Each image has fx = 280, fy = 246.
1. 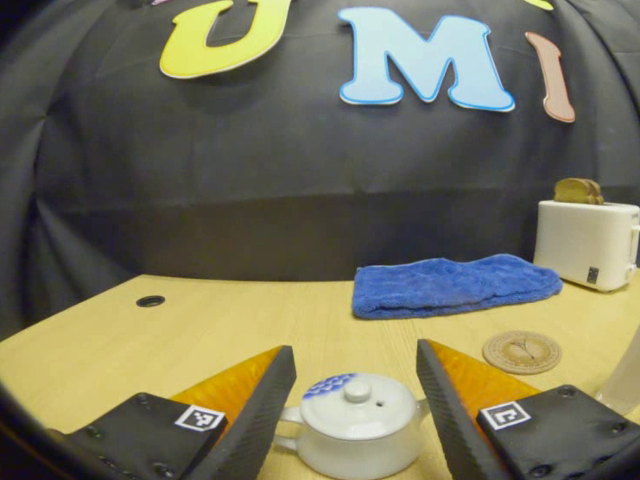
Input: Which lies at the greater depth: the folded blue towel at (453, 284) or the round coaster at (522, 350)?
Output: the folded blue towel
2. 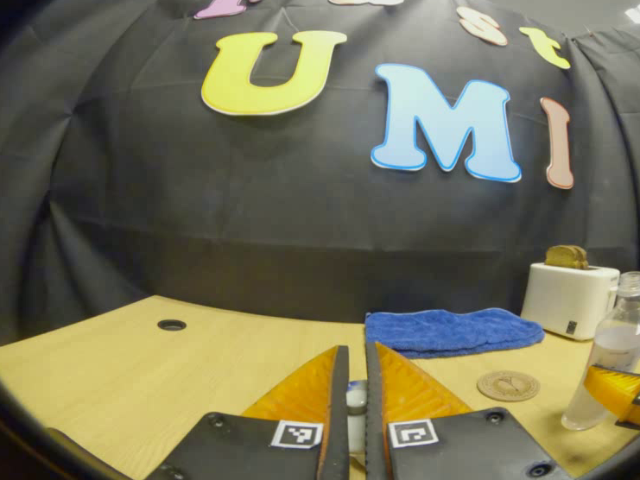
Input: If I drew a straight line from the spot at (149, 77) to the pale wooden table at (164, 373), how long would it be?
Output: 87 cm
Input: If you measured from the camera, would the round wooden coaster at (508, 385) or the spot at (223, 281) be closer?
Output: the round wooden coaster at (508, 385)
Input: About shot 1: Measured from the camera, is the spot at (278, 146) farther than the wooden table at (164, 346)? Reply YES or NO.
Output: YES
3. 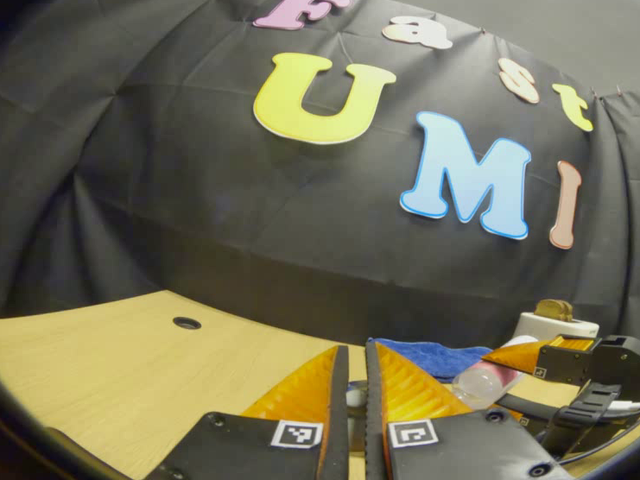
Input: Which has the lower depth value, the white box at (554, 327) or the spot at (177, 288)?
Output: the white box at (554, 327)
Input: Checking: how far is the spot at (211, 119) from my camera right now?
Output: 65 cm
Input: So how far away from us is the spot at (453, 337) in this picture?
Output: 62 cm
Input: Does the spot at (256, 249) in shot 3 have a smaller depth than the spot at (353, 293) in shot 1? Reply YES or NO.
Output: NO
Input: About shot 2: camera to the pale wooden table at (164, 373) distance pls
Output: 31 cm
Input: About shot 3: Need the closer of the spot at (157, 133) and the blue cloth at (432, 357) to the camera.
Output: the blue cloth at (432, 357)
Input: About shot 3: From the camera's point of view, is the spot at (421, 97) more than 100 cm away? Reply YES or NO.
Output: NO
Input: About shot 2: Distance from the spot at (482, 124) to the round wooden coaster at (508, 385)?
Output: 67 cm
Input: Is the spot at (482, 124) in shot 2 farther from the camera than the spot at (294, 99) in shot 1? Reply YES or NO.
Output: YES
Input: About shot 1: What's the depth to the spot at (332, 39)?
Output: 45 cm
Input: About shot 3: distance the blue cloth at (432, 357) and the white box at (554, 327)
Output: 32 cm
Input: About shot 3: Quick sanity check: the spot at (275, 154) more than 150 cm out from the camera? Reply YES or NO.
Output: NO
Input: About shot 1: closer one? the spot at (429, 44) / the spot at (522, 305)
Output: the spot at (522, 305)
